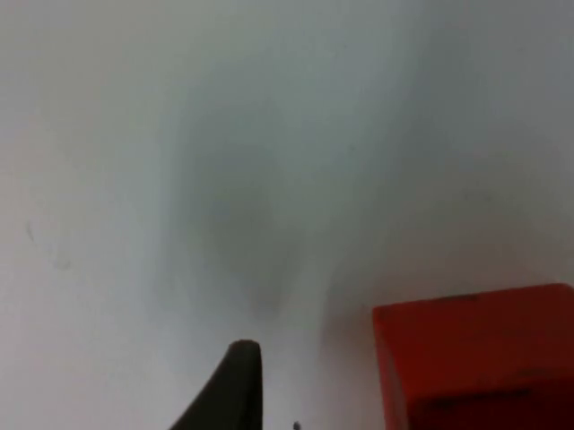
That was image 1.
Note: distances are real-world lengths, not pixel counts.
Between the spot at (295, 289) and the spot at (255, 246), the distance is 1.5 centimetres.
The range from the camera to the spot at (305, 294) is 13.9 centimetres.
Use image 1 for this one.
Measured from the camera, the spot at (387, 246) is 13.7 centimetres away.
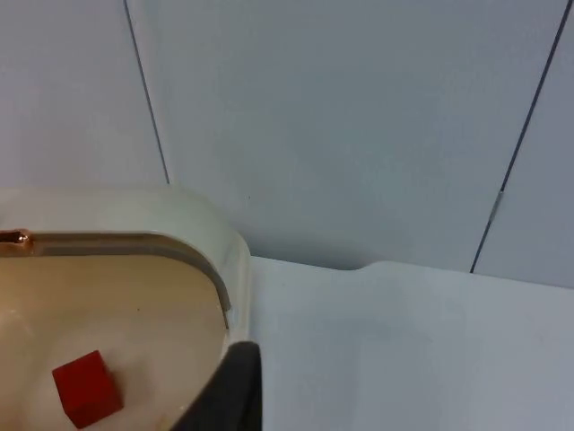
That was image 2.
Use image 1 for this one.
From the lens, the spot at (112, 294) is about 14.0 centimetres away.
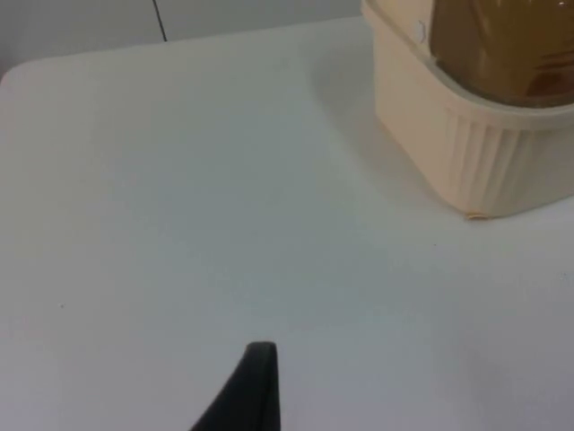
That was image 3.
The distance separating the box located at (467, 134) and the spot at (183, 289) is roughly 25.4 centimetres.
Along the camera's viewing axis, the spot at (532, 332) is 39.4 centimetres out.
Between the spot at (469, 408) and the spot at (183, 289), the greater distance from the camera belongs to the spot at (183, 289).
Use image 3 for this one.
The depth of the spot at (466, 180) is 45.8 centimetres.
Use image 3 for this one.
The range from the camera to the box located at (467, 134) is 42.9 centimetres.
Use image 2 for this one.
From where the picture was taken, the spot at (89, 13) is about 55.2 centimetres away.
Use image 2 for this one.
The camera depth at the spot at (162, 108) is 62.2 centimetres.
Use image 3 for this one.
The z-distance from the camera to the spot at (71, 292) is 45.0 centimetres.
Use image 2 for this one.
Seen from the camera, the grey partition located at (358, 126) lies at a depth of 58.2 centimetres.
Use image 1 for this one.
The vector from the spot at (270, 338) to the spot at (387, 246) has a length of 3.8 centimetres.
